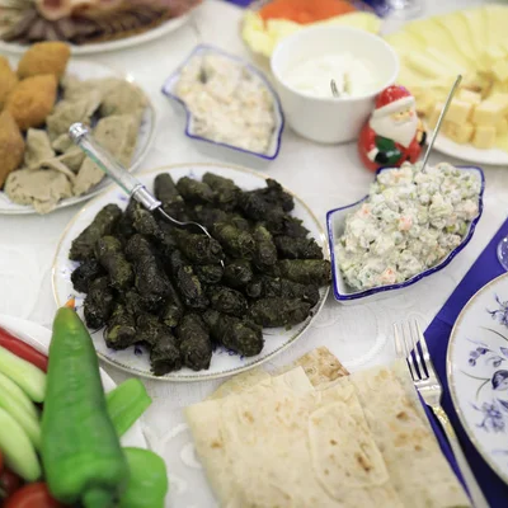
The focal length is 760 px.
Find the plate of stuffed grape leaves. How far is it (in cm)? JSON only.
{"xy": [194, 273], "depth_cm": 65.6}
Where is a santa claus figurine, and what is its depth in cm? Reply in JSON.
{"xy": [391, 131], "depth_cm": 73.7}
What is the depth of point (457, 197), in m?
0.66
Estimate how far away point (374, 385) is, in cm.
58.9
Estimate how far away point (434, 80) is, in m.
0.82
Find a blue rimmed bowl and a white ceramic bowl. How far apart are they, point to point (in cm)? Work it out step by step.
Blue rimmed bowl: at (340, 226), depth ≈ 69.8 cm
White ceramic bowl: at (330, 108), depth ≈ 76.0 cm
Difference in the image plane ≈ 12.1 cm
Depth difference = 76.0 − 69.8 = 6.2 cm
Total distance = √(difference in the image plane² + depth difference²) = √(12.1² + 6.2²) = 13.6 cm
